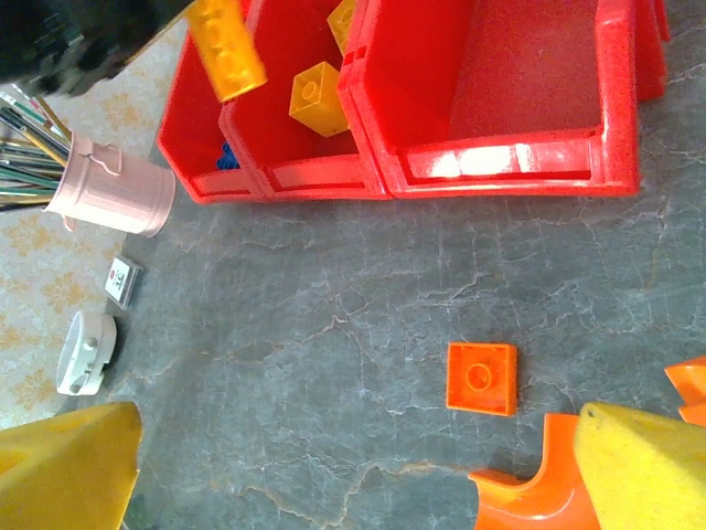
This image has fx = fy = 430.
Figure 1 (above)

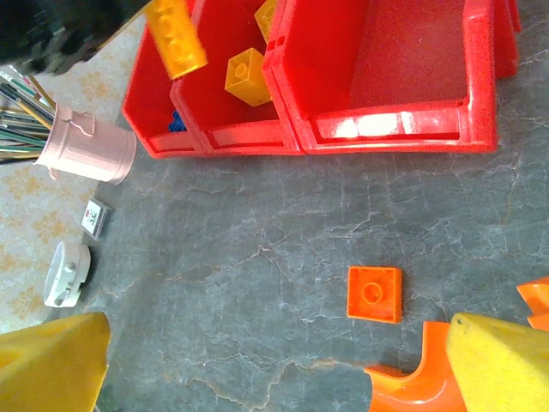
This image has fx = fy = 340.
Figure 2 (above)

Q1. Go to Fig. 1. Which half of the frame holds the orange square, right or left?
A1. Right.

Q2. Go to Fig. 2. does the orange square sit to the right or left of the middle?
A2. Right.

